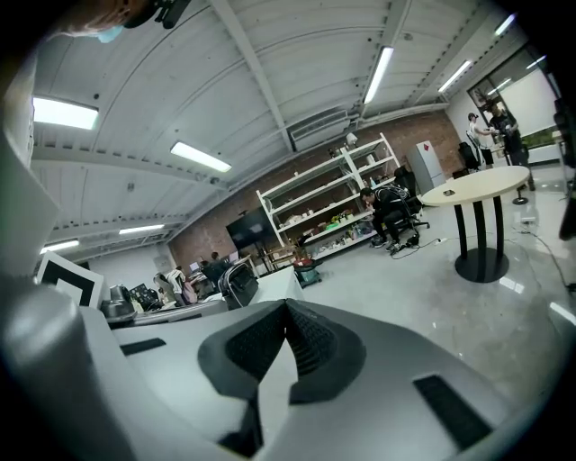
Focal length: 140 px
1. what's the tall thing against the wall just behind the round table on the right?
it looks like a light grey fridge or cabinet.
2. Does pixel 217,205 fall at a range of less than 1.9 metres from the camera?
No
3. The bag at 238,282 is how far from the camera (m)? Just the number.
0.57
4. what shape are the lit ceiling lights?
long, thin rectangles
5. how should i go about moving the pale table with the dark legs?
clear off anything on top first, then hold it by its sturdy base or legs and keep it upright, watching out for the cable on the floor.
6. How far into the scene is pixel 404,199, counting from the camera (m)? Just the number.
1.74
